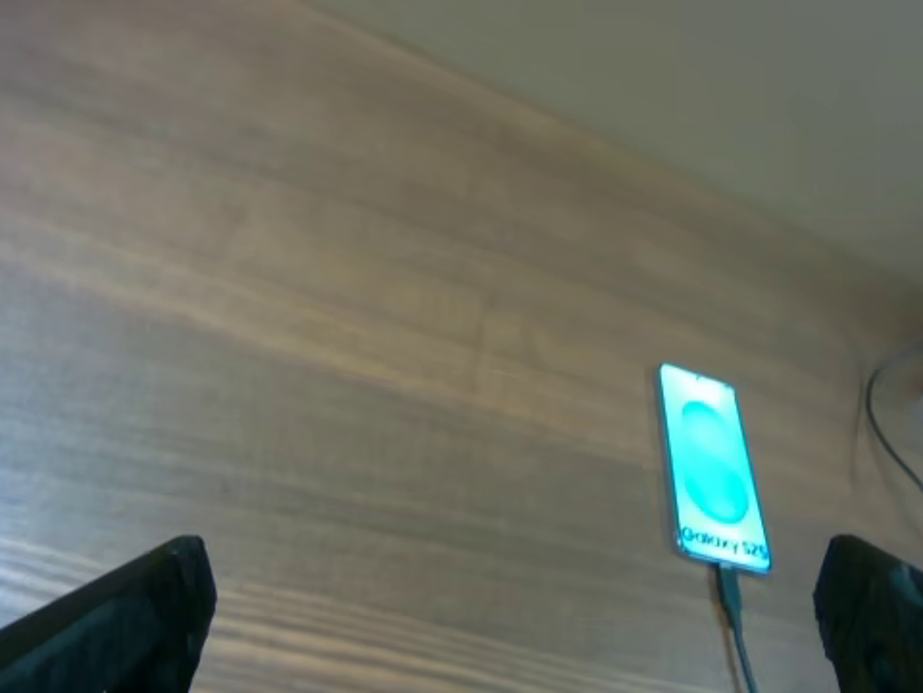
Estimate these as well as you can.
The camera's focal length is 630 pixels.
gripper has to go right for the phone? yes
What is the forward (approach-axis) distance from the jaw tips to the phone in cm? About 24.5 centimetres.
